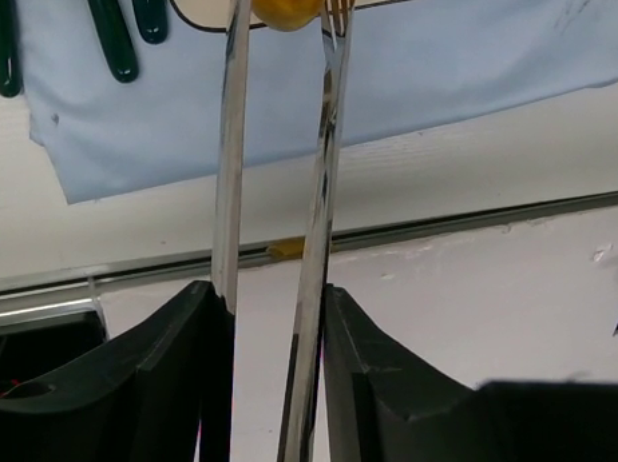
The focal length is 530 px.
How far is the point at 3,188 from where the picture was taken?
281 millimetres

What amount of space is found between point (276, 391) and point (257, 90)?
227 millimetres

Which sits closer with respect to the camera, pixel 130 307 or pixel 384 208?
pixel 130 307

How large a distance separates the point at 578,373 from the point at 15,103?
1.607 feet

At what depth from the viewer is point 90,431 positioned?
5.9cm

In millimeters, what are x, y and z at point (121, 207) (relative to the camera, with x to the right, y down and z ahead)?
(-110, -14, 303)

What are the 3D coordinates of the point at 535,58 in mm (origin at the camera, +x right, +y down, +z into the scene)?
(136, -104, 321)

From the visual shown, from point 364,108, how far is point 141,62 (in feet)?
0.417

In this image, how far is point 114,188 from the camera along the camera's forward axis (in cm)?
29.5

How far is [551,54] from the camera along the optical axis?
323mm

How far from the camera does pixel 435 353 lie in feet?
1.381

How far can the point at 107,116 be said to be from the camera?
27.5 centimetres

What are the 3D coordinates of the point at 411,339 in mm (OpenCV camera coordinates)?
(78, 84, 407)

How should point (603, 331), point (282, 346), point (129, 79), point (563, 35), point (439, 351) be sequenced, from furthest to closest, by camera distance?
point (603, 331), point (439, 351), point (282, 346), point (563, 35), point (129, 79)

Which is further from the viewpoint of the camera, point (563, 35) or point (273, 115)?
point (563, 35)

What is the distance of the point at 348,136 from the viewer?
1.036ft

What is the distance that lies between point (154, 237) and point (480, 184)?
21.9cm

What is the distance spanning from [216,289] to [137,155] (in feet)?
0.566

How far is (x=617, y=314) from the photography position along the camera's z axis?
456 mm

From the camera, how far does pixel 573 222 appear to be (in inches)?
15.48

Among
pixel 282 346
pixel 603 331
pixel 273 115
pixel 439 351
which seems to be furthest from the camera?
pixel 603 331

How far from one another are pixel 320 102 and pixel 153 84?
0.305 ft

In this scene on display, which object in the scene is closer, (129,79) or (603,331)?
(129,79)
